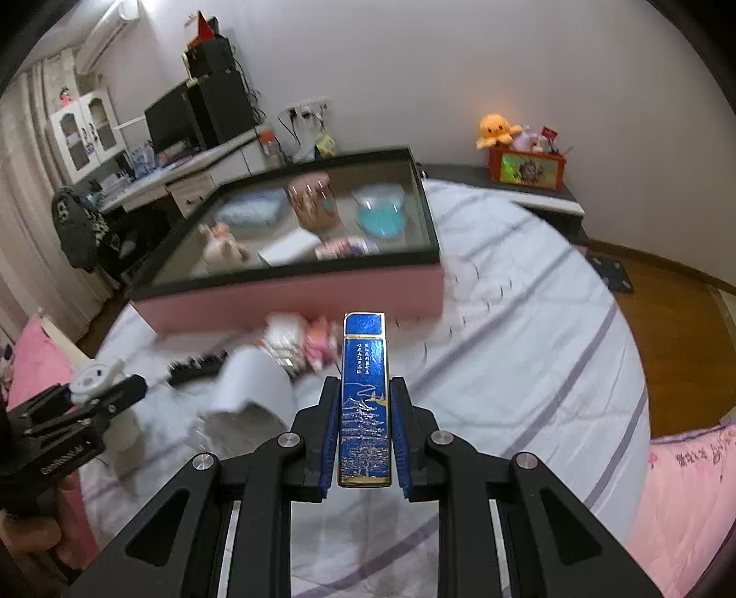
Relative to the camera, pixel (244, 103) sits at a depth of 103.3 cm.
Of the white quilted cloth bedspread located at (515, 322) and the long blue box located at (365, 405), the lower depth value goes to the long blue box.
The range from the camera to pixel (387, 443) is 9.6 cm.
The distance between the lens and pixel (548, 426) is 12.8 cm.
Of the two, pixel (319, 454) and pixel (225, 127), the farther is pixel (225, 127).
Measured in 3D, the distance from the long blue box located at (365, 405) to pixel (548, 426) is 11.1 cm.
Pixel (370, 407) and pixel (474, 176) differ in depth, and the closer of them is pixel (370, 407).
